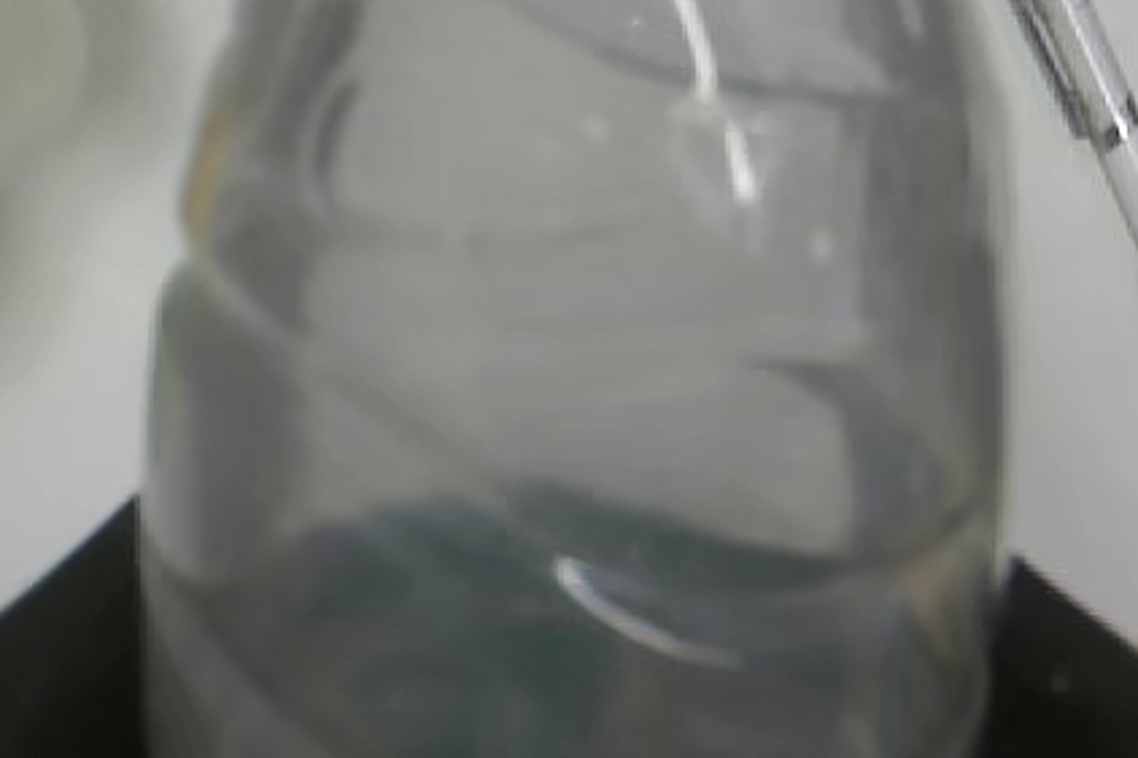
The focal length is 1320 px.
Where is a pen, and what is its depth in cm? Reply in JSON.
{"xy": [1061, 22], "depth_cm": 31.1}
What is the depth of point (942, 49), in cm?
32.1
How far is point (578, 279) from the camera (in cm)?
31.0
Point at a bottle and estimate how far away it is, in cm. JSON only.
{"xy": [556, 273], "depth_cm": 30.9}
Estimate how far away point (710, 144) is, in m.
0.321
